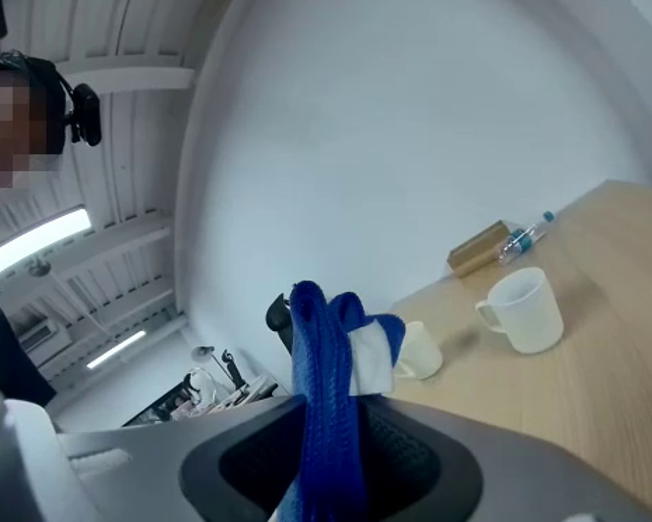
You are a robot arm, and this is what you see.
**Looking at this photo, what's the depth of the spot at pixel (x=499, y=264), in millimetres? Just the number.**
510

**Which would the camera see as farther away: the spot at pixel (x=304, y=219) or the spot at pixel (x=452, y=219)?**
spot at pixel (x=304, y=219)

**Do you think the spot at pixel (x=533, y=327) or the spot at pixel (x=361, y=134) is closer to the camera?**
spot at pixel (x=533, y=327)

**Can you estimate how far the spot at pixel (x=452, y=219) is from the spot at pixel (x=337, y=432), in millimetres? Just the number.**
802

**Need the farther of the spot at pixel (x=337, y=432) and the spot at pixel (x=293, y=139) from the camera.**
spot at pixel (x=293, y=139)

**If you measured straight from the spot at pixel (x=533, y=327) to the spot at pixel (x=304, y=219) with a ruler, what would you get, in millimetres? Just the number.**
1053

